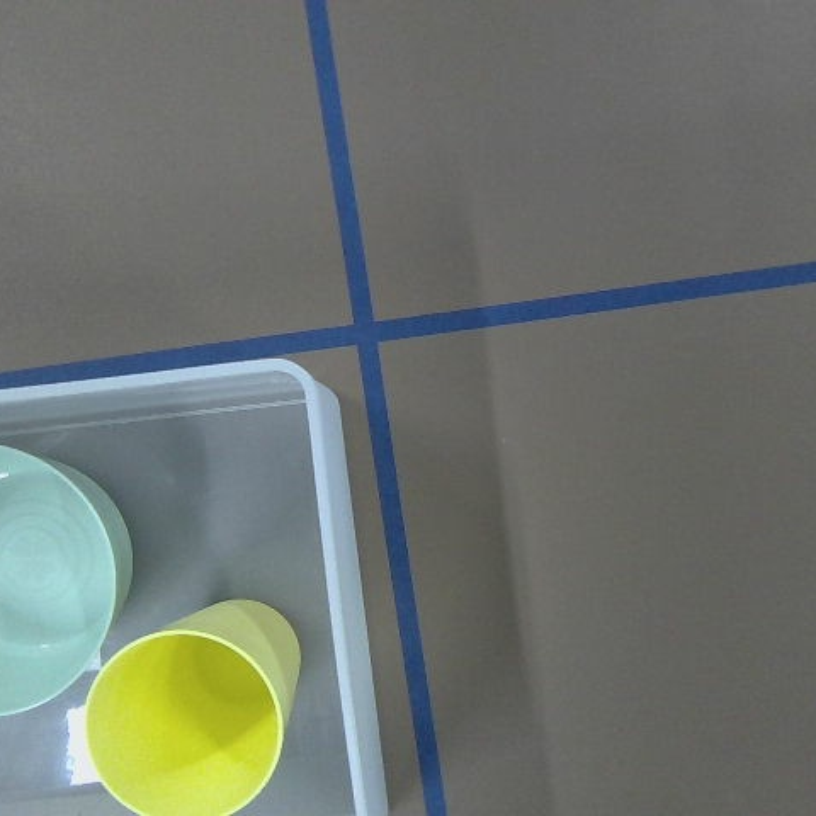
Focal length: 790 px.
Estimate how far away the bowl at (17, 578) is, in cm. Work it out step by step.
Real size ≈ 11.3 cm
Edge pixels: (33, 456), (33, 708)
Size in pixels = 708 - 456 = 252 px
Depth = focal length · real size / size in pixels = 790 · 11.3 / 252 = 35.4 cm
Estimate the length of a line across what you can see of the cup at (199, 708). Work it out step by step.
Real size ≈ 7.9 cm
Edge pixels: (87, 708), (291, 708)
Size in pixels = 291 - 87 = 204 px
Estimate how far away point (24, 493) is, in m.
0.376
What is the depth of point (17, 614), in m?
0.378
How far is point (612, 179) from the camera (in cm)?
37.7
